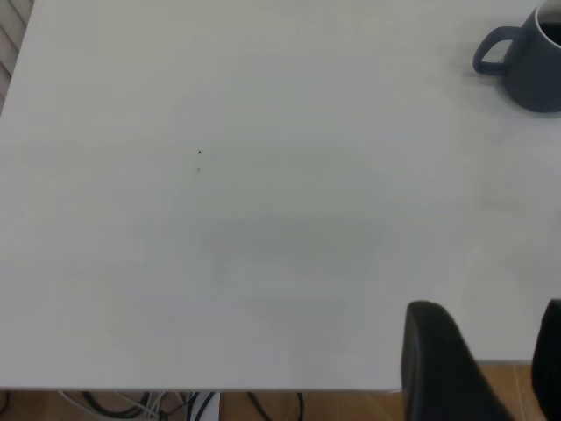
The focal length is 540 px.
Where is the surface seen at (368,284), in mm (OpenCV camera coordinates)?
(73, 61, 479)

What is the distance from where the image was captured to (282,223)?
506 millimetres

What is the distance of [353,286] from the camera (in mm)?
479

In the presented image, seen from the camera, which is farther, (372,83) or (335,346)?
(372,83)

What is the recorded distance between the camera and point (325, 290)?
1.565ft

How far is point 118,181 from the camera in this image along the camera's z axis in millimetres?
528

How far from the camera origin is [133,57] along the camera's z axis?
593 mm

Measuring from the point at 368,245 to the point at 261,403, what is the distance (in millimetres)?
728

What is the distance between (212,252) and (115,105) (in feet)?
0.654

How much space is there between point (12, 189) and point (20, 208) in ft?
0.076

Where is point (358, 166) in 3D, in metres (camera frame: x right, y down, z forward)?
(0.072, -0.050, 0.530)

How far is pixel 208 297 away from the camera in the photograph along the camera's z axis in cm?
47.7

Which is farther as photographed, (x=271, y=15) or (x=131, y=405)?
(x=131, y=405)

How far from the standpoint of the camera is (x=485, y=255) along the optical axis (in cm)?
48.8

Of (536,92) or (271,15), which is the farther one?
(271,15)

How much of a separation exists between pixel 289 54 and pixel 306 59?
1.9cm

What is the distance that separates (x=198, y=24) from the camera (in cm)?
61.1

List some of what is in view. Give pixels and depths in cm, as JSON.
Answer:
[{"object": "cup", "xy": [530, 61], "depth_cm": 51.3}]
